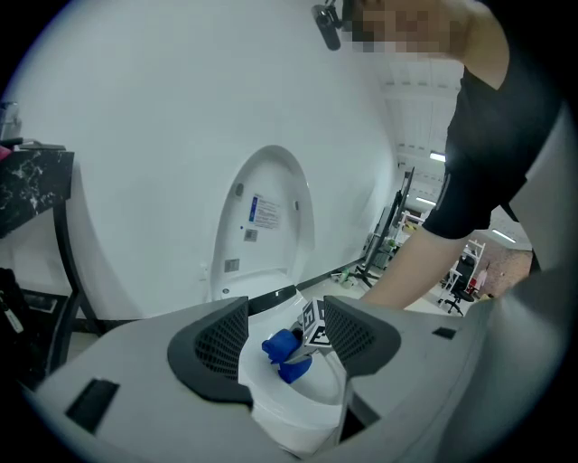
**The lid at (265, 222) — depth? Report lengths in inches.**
Estimated at 18.4 in.

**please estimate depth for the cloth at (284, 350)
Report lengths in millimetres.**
Its depth is about 274 mm.

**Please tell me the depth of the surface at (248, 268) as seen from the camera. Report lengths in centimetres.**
The surface at (248, 268) sits about 46.3 cm away.

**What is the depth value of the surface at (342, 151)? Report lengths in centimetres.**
It's roughly 75.6 cm from the lens.

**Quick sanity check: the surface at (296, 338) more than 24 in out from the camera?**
nope

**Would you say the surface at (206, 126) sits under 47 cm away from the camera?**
yep

